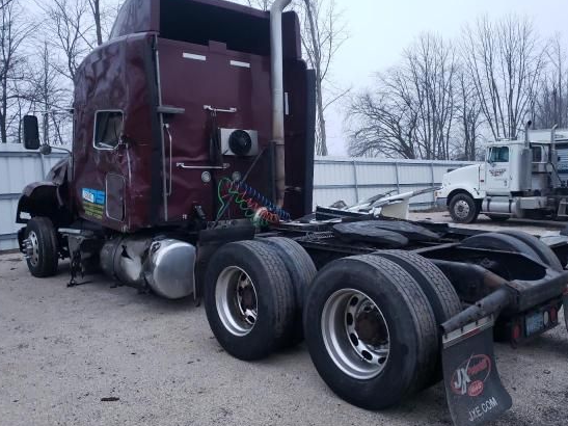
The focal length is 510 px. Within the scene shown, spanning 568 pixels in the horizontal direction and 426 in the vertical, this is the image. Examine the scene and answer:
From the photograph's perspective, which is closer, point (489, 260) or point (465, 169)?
point (489, 260)

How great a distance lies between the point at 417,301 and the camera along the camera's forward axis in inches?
120

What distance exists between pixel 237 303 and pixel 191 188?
2.06 metres

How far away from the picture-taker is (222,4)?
20.5 ft

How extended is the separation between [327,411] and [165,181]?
11.3 ft

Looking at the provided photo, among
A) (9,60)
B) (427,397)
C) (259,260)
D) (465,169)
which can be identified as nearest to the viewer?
(427,397)

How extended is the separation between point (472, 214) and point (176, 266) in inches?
497

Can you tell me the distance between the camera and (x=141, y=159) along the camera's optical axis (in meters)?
5.77

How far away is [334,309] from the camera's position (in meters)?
3.53

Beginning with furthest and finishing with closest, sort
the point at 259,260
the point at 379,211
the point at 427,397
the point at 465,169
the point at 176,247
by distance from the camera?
1. the point at 465,169
2. the point at 379,211
3. the point at 176,247
4. the point at 259,260
5. the point at 427,397

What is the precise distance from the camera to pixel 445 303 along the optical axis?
10.2ft

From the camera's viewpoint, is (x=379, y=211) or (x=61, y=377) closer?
(x=61, y=377)

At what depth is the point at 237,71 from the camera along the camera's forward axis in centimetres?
652

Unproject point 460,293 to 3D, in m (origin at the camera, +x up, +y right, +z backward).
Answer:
(-0.57, 1.26, -3.61)

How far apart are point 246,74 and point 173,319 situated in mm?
3196

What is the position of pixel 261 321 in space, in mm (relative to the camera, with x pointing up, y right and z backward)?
(-856, -179, -4054)

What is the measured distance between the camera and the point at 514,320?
11.3ft

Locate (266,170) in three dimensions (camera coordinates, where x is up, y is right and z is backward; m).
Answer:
(0.56, -0.23, -6.76)

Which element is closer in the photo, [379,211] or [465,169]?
[379,211]

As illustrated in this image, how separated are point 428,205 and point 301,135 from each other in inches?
650

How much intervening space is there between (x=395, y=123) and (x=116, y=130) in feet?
117

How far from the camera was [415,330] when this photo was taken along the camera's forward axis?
2.94 meters

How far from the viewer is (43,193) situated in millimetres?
7922
